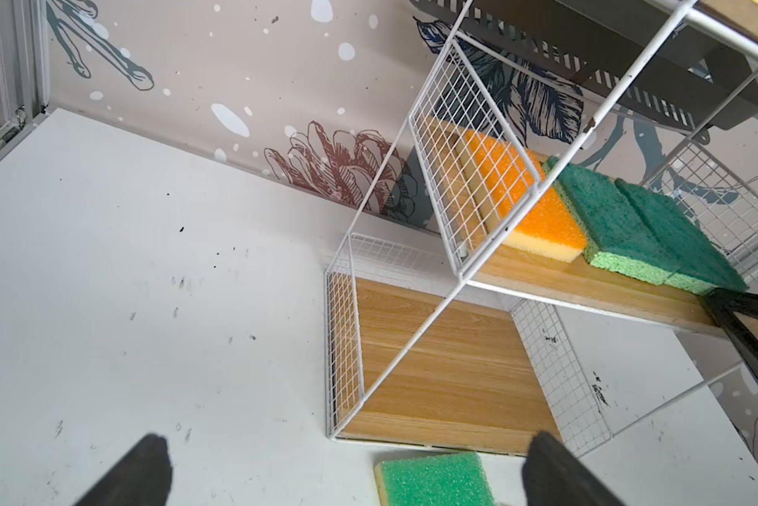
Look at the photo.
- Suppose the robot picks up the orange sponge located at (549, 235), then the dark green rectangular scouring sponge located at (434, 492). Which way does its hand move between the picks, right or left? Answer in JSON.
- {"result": "left"}
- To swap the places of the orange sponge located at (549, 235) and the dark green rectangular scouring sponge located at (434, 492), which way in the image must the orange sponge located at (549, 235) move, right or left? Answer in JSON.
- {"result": "left"}
